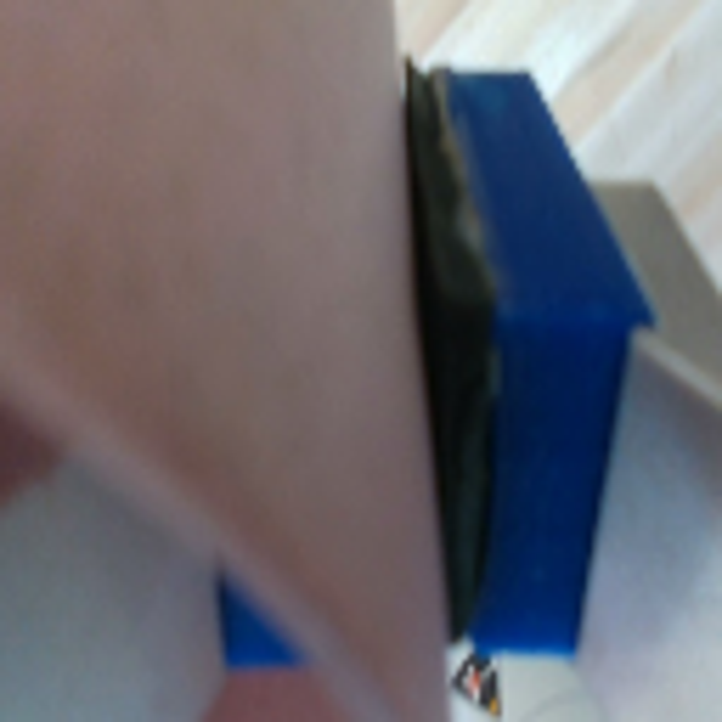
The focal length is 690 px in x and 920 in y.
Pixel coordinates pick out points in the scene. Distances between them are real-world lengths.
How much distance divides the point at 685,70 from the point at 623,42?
0.05 m

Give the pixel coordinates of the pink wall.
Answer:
(200, 313)

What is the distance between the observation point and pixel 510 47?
15.75 inches

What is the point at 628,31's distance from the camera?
42.1 centimetres

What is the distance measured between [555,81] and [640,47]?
0.190ft

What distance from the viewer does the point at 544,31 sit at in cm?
40.3

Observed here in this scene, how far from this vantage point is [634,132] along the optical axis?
0.45 m

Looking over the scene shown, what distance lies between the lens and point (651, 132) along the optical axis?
0.45 meters

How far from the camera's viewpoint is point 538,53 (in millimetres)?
407

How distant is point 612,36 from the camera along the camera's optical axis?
41.9cm

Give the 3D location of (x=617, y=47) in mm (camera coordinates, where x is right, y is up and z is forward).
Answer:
(154, 140, 422)

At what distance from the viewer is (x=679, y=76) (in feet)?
1.46

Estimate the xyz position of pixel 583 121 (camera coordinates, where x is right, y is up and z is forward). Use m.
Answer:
(0.137, 0.110, 0.433)
